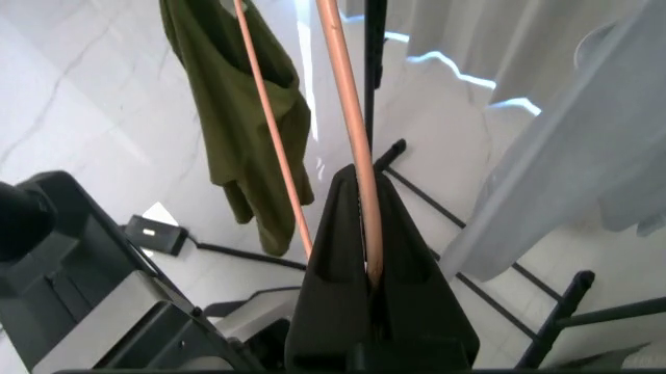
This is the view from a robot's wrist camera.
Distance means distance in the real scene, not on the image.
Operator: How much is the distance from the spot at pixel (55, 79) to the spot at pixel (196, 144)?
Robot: I'd say 0.89 metres.
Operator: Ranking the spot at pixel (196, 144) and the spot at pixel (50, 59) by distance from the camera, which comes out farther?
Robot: I think the spot at pixel (50, 59).
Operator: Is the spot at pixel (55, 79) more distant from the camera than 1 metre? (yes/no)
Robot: yes
